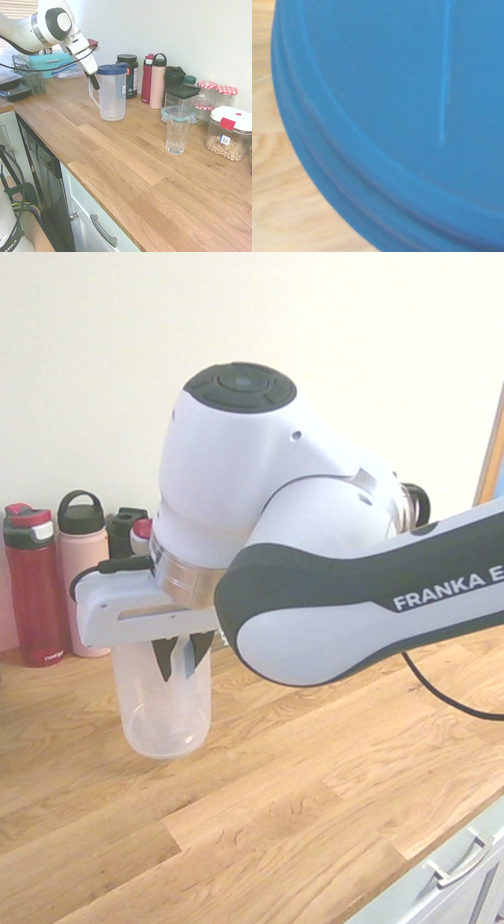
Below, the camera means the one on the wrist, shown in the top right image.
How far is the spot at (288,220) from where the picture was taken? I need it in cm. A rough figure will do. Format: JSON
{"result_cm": 34}
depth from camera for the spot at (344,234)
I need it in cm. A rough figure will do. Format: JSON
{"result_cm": 33}
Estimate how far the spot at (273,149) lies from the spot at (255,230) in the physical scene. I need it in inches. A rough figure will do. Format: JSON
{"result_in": 2}
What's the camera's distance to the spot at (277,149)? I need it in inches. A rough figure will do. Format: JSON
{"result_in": 14}
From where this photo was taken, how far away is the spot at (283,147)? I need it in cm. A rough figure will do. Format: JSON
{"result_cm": 36}
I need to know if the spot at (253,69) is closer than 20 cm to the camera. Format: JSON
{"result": false}
